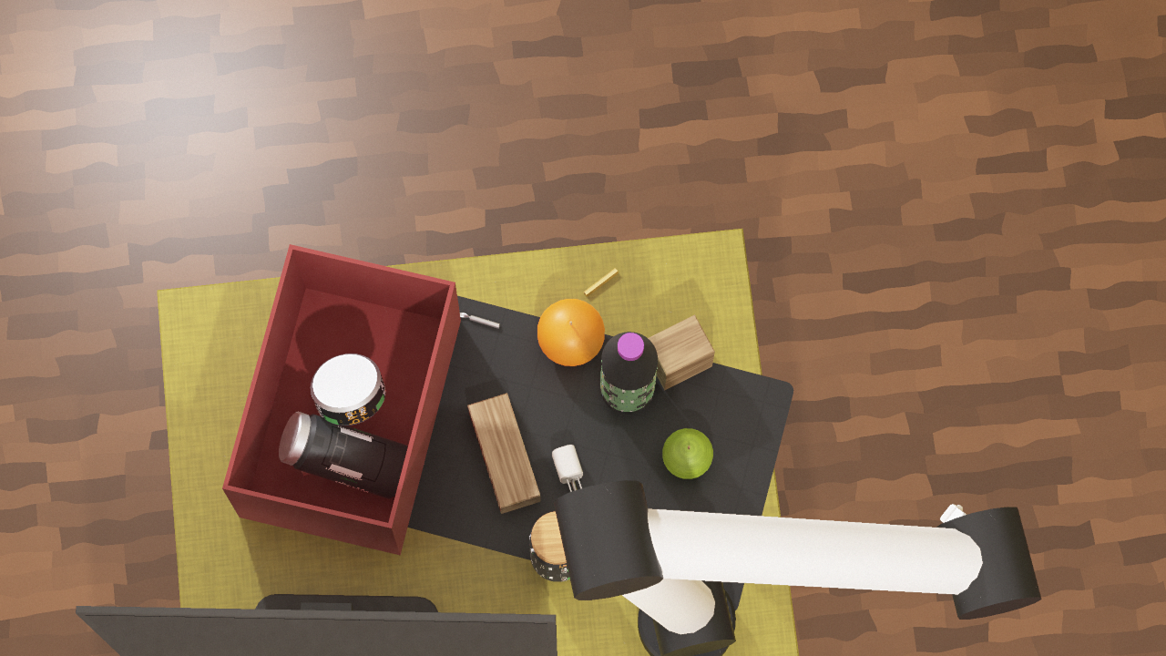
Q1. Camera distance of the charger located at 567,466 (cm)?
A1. About 336 centimeters from the camera.

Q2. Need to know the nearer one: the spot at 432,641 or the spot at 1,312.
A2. It looks like the spot at 432,641 is nearer.

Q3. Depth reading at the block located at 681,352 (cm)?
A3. Estimated at 335 centimeters.

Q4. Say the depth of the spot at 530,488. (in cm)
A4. 335 centimeters or so.

